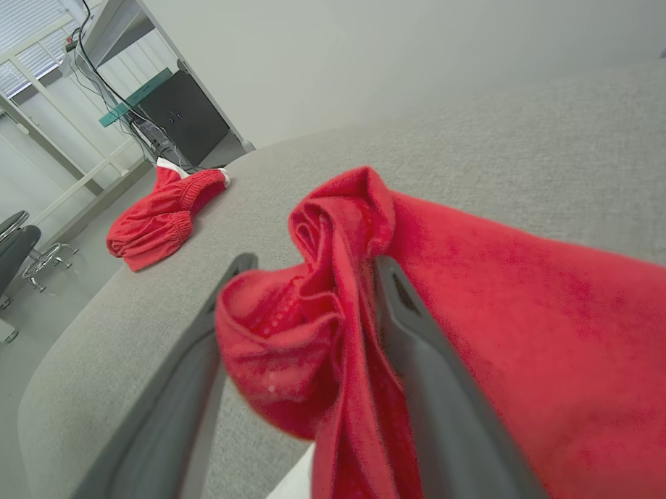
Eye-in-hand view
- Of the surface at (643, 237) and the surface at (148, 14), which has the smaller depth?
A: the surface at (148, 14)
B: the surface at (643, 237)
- B
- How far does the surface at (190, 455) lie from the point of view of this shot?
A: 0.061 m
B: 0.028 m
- A
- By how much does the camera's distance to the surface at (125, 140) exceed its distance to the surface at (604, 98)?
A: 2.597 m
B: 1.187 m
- A
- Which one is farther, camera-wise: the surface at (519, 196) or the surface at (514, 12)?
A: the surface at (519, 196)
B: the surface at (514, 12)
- B
